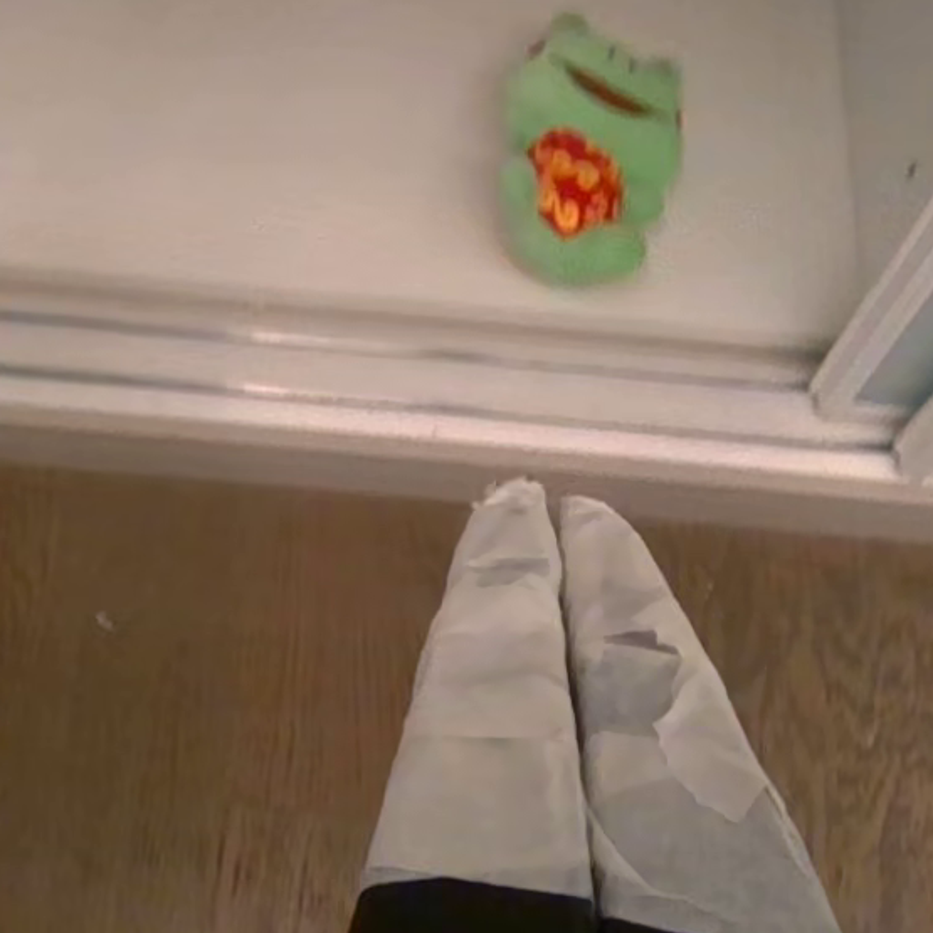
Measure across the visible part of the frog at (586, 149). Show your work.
True size ≈ 11.2 cm
Opposite edges: (508, 145), (679, 155)
Size in pixels = √((679 − 508)² + (155 − 145)²) = 171 px
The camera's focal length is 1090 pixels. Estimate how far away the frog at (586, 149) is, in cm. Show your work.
Depth = focal length × true size / size in pixels = 1090 × 11.2 / 171 = 71.4 cm
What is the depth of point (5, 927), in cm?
64.4
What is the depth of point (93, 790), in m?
0.674
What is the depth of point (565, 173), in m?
0.673
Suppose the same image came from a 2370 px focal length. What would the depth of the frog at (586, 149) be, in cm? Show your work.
Depth = focal length × true size / size in pixels = 2370 × 11.2 / 171 = 155.2 cm
